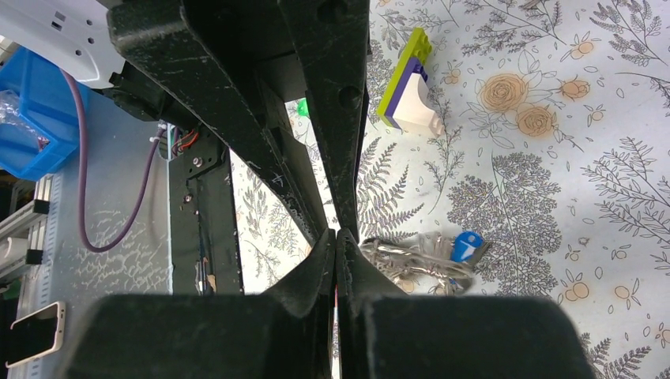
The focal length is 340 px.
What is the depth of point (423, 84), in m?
0.332
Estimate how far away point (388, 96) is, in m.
0.335
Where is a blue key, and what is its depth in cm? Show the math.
Location: (468, 241)
Edge pixels: (451, 260), (476, 233)
Size in the image = √((476 - 451)² + (260 - 233)²) = 37 px
True size ≈ 3.1 cm
Distance from the camera = focal length · true size / size in the image = 340 · 3.1 / 37 = 28.5 cm
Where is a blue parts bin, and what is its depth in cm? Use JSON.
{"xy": [31, 76], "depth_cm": 64.2}
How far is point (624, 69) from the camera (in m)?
0.271
